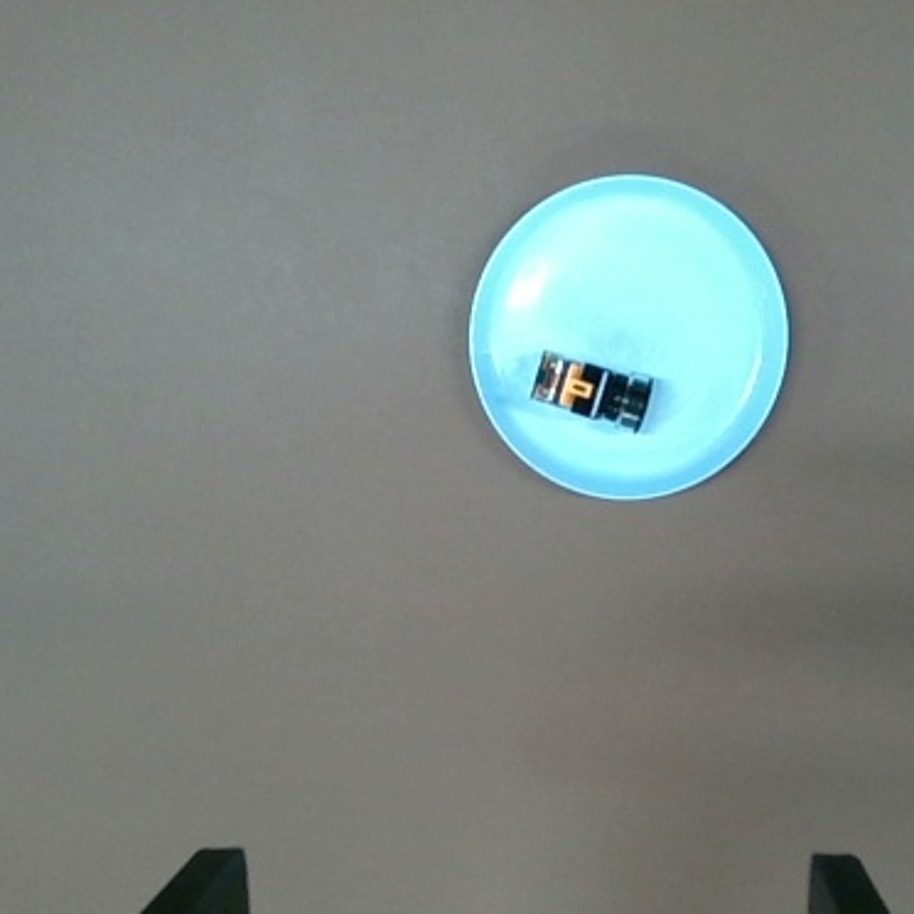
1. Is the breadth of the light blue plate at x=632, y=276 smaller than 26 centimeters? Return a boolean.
True
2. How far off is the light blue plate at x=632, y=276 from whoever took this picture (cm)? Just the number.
56.1
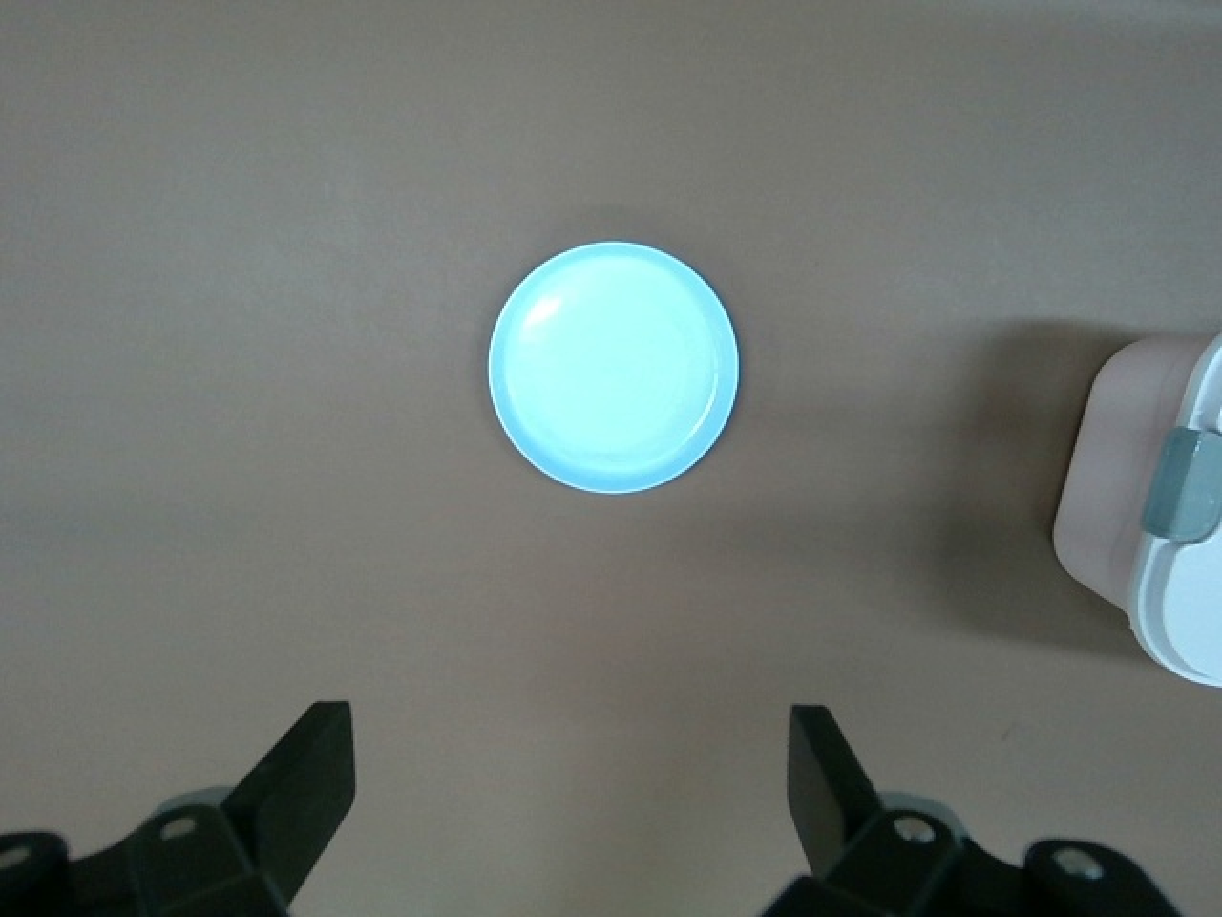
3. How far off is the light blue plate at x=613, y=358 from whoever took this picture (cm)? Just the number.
56.4
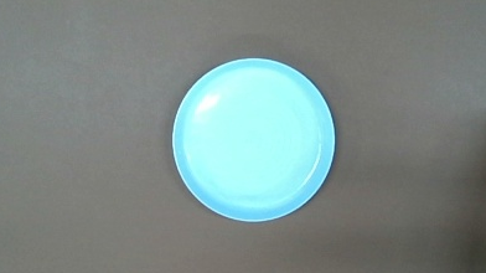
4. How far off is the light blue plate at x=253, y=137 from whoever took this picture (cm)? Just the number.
56.5
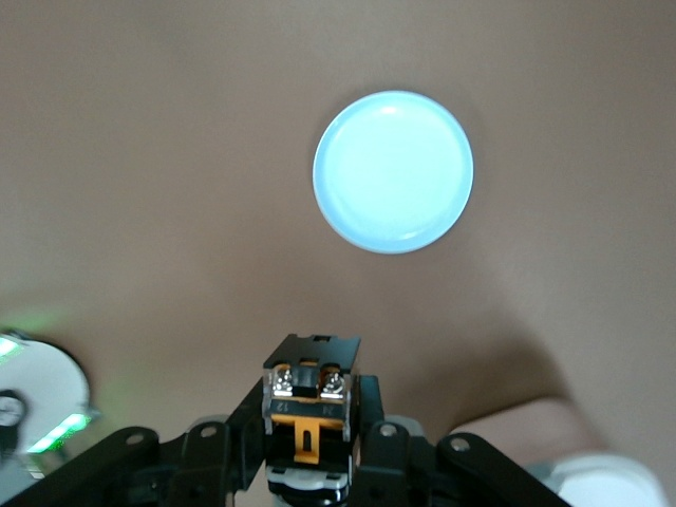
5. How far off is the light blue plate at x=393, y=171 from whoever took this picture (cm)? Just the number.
49.2
